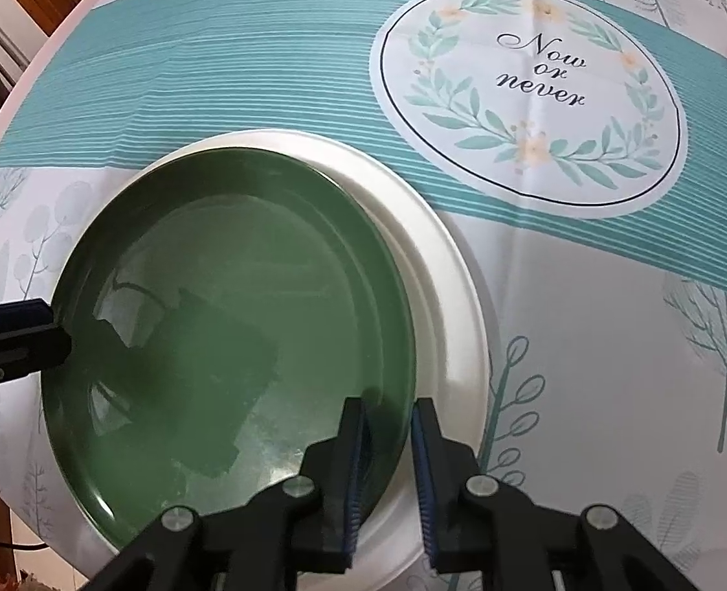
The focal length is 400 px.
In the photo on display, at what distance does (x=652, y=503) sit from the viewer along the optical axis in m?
0.129

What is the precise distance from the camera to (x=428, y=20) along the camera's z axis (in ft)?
0.692

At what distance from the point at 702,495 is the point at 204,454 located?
0.238 metres

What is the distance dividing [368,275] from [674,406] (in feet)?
0.511

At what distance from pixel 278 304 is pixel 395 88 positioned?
0.136 metres

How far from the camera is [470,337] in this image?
0.464 feet

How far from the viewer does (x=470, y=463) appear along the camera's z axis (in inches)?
3.48

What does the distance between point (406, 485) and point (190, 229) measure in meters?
0.138

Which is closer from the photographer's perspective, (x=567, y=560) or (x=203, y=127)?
(x=567, y=560)

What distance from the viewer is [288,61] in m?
0.214

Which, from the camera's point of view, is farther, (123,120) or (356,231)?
(123,120)

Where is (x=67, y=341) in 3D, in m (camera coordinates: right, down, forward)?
(-0.130, 0.019, 0.136)

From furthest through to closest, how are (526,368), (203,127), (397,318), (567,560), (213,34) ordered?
(213,34)
(203,127)
(526,368)
(397,318)
(567,560)

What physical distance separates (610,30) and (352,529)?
324 millimetres

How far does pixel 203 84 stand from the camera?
22.0cm

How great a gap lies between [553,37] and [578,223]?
0.467ft

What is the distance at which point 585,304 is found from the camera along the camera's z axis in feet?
0.514

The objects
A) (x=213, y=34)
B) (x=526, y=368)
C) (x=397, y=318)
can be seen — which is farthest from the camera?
(x=213, y=34)

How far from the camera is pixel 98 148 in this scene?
0.729 feet

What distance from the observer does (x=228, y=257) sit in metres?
0.159

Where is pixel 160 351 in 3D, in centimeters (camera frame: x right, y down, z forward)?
(-8.9, 2.4, 15.7)

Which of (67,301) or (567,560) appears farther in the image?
(67,301)

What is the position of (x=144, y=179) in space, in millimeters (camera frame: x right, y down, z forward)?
(-103, -55, 160)
